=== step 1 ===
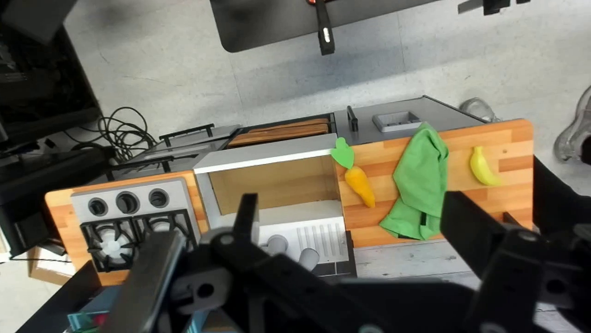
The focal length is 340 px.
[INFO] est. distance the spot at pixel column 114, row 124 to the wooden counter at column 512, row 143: 145 cm
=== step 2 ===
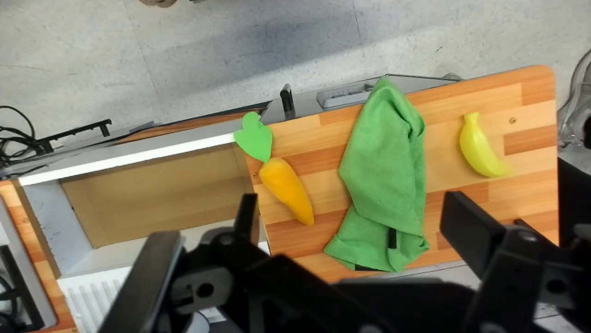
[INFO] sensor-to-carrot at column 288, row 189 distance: 44 cm
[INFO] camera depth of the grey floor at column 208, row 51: 102 cm
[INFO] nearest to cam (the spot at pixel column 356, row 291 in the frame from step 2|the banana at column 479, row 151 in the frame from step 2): The spot at pixel column 356, row 291 in the frame from step 2
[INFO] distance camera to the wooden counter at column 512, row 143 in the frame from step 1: 69 cm
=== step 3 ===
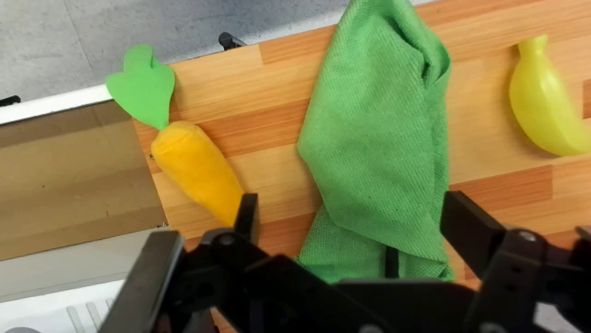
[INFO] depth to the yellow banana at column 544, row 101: 23 cm
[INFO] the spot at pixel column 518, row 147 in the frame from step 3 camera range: 26 cm
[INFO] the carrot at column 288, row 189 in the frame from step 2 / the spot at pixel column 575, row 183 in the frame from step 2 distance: 47 cm
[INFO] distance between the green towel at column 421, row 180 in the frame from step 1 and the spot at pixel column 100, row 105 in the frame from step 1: 135 cm
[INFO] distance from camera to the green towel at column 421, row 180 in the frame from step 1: 73 cm
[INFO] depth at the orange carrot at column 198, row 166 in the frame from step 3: 24 cm
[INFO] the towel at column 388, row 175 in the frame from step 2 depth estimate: 44 cm
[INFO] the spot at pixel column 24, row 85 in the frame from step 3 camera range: 87 cm
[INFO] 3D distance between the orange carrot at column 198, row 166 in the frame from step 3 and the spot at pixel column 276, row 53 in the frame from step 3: 10 cm
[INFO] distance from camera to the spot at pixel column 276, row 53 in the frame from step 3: 26 cm
